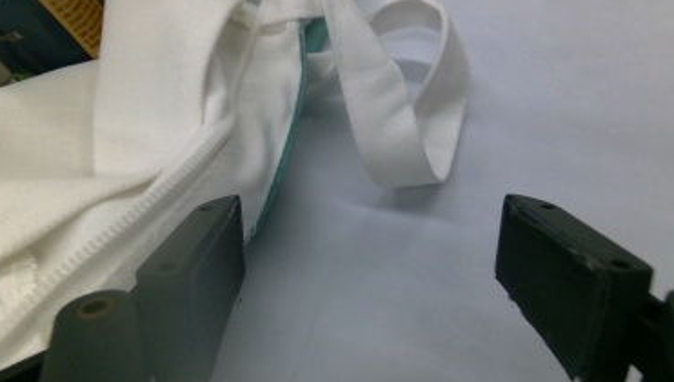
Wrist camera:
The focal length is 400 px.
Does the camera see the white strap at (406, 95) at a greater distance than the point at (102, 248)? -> Yes
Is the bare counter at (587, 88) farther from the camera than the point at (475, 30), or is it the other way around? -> The point at (475, 30) is further away.
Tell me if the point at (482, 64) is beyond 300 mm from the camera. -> No
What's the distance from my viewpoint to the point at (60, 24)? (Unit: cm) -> Its depth is about 16.1 cm.
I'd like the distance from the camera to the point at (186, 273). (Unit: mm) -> 66 mm from the camera.
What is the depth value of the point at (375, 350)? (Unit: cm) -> About 14.3 cm.
